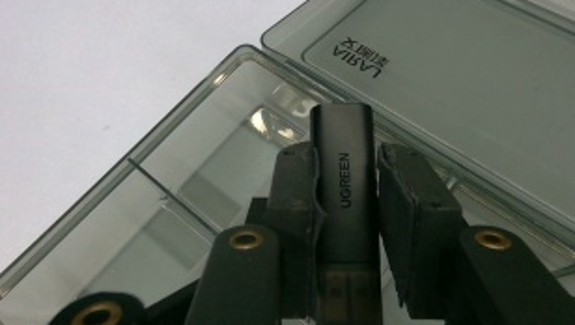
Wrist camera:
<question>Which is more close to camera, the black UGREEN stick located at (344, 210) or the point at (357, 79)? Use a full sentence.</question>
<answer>Measured from the camera, the closer of the black UGREEN stick located at (344, 210) and the point at (357, 79) is the black UGREEN stick located at (344, 210).</answer>
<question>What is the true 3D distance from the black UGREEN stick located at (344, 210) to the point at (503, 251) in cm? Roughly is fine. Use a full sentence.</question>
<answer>The actual distance between the black UGREEN stick located at (344, 210) and the point at (503, 251) is close to 3 centimetres.</answer>
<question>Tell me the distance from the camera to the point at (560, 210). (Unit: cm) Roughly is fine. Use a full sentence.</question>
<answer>The camera is separated from the point at (560, 210) by 16 centimetres.</answer>
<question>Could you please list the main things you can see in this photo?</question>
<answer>Gripper, dark stick-like device, clear plastic box with lid</answer>
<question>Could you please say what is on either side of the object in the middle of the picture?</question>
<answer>The gripper's dark jaws</answer>
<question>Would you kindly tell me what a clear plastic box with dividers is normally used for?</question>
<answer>Storing and sorting small items</answer>
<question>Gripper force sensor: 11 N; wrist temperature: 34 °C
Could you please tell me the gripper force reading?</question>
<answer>11 N</answer>
